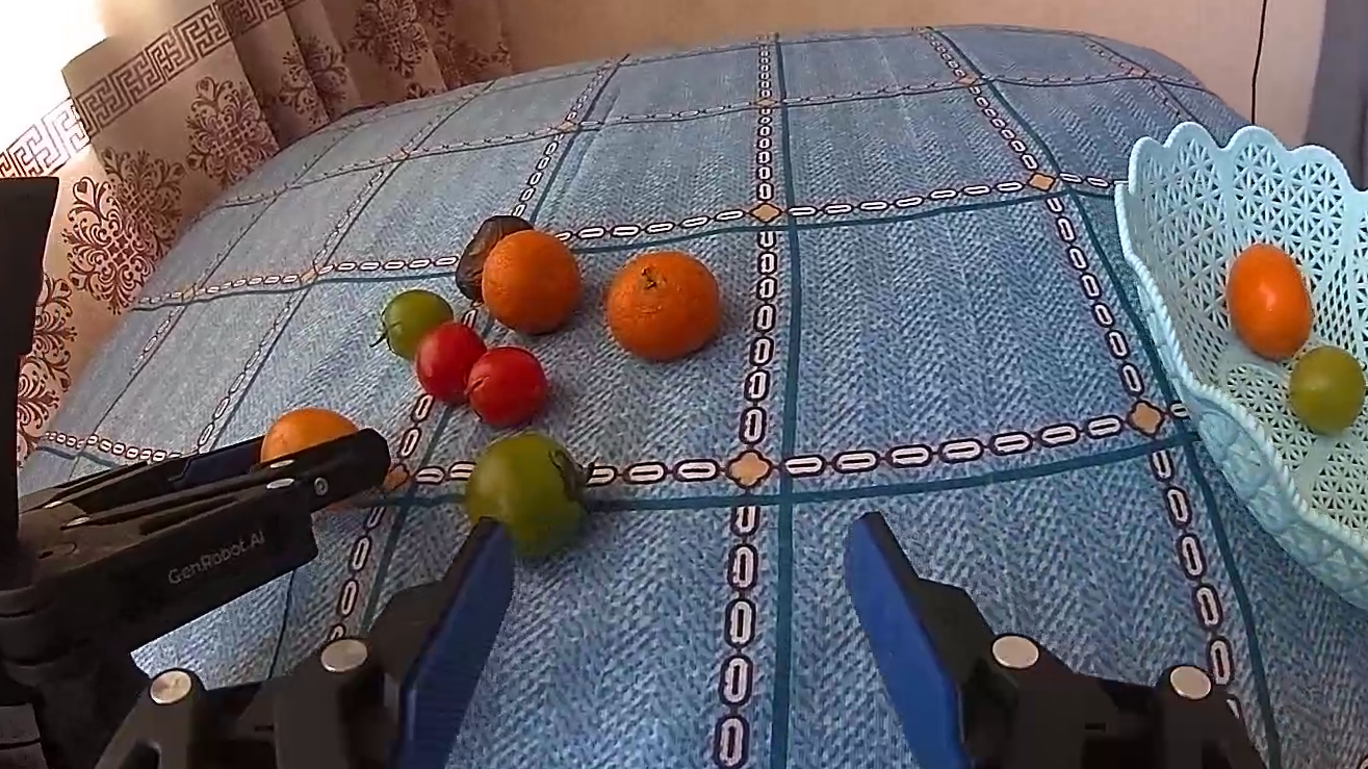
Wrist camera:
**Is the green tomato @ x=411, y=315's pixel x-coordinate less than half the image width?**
Yes

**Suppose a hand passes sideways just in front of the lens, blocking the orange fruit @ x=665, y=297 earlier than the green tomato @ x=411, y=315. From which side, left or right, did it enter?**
Right

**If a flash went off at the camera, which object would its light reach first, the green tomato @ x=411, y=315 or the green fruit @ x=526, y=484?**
The green fruit

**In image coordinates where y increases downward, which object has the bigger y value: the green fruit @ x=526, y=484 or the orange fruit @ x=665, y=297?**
The green fruit

